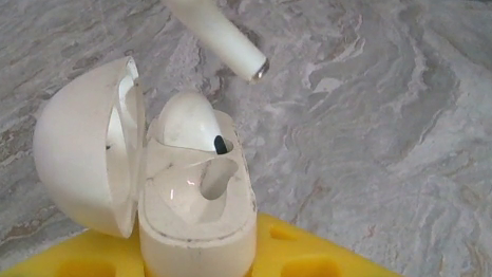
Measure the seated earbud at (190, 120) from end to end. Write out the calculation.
True size ≈ 1.3 cm
Edge pixels: (159, 115), (219, 125)
Apparent size = √((219 − 159)² + (125 − 115)²) = 61 px
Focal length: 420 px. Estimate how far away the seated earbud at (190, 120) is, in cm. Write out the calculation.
Distance = focal length × true size / apparent size = 420 × 1.3 / 61 = 9.0 cm
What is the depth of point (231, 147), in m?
0.087
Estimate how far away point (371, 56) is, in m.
0.466
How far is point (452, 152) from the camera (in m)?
0.355
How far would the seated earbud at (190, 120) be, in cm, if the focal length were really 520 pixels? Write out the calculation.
Distance = focal length × true size / apparent size = 520 × 1.3 / 61 = 11.1 cm
